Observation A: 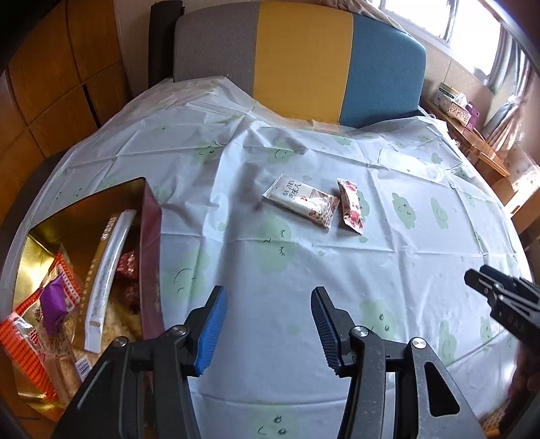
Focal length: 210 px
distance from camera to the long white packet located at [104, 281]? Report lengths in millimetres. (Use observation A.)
153 mm, roughly.
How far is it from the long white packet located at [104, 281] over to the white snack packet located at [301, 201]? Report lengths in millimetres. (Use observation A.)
Estimated: 236 mm.
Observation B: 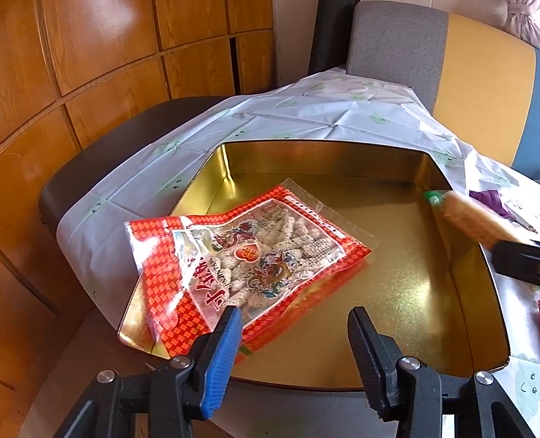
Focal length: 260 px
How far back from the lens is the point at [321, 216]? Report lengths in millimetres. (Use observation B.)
Depth: 270 mm.
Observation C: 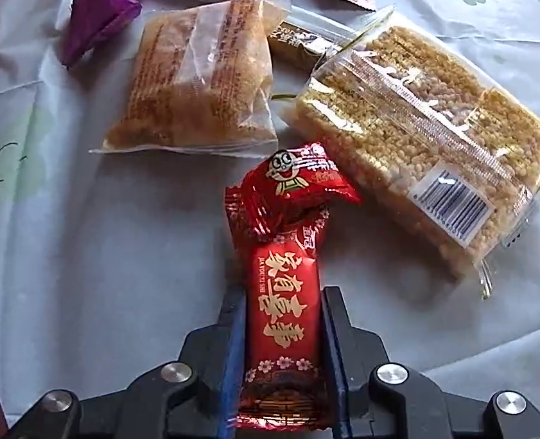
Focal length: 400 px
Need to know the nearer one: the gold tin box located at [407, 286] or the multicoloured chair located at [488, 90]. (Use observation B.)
That would be the gold tin box.
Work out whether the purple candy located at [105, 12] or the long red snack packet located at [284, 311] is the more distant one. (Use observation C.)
Probably the purple candy.
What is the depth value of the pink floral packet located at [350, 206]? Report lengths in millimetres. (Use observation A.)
The pink floral packet located at [350, 206] sits about 246 mm away.
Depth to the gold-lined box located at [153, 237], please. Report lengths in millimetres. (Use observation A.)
About 197 mm.
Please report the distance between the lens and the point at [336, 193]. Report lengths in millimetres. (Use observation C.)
125 mm, roughly.
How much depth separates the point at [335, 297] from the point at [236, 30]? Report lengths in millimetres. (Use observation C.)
The point at [236, 30] is farther by 42 mm.
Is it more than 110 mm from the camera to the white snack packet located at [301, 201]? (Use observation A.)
yes
